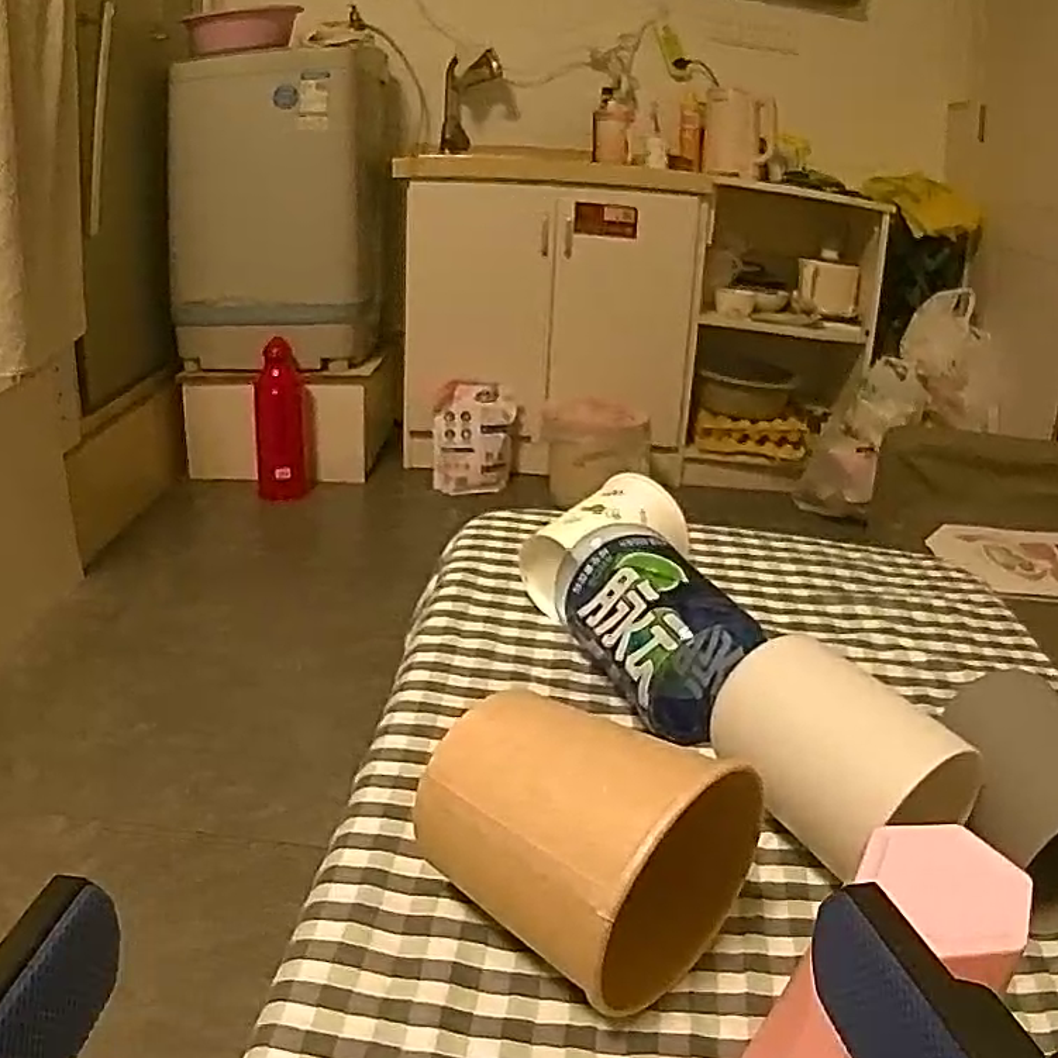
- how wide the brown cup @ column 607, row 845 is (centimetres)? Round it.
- Roughly 7 centimetres
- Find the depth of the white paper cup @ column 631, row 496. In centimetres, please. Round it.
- Roughly 48 centimetres
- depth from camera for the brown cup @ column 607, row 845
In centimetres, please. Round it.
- Roughly 23 centimetres
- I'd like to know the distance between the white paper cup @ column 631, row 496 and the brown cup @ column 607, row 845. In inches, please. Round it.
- Roughly 12 inches
